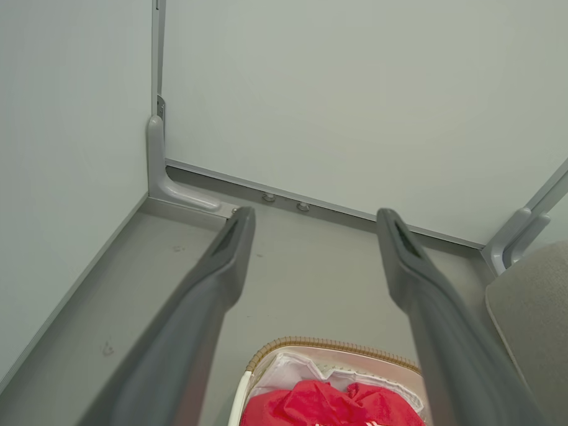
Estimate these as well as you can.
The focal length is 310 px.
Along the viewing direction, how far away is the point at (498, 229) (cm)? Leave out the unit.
80.5
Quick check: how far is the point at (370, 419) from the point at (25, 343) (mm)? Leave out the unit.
458
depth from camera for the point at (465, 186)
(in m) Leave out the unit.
0.729
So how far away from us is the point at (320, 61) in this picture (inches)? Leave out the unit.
22.9
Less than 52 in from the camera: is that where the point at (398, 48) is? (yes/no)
Yes.
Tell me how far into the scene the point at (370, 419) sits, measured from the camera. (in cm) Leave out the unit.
40.6
